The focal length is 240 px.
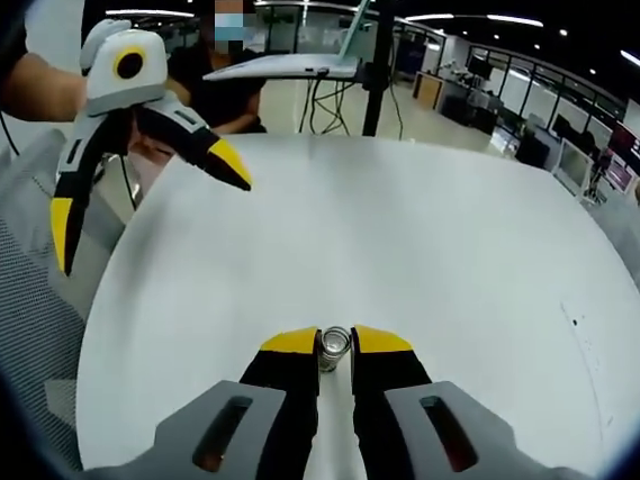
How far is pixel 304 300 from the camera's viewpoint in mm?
199

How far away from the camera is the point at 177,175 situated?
0.316 m

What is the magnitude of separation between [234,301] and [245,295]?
0.47 inches

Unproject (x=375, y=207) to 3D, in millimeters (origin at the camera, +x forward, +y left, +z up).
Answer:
(299, -71, 42)

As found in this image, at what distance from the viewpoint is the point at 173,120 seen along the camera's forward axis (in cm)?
15.1

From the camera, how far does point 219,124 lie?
2.376 ft

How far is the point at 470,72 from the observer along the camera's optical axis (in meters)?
3.020

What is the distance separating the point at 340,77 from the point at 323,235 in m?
0.243

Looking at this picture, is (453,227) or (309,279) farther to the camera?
(453,227)

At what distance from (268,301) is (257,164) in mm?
236

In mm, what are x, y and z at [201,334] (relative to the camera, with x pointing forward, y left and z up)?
(165, 95, -78)

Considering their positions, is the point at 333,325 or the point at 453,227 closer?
the point at 333,325

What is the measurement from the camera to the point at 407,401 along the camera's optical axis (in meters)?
0.050

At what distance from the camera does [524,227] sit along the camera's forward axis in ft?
1.007

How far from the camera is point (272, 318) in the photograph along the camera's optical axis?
185mm

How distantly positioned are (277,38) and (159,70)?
5.597 m

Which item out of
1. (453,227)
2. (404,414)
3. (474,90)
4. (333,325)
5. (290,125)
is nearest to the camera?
(404,414)

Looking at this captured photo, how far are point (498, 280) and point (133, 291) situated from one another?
400 mm

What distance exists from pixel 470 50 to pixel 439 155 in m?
6.203

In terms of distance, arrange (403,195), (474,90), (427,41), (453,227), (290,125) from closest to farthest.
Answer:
1. (453,227)
2. (403,195)
3. (290,125)
4. (474,90)
5. (427,41)

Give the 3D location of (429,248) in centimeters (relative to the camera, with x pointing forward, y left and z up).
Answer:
(25.4, -12.5, -1.2)

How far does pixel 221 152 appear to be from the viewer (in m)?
0.166

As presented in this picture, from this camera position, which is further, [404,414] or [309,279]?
[309,279]
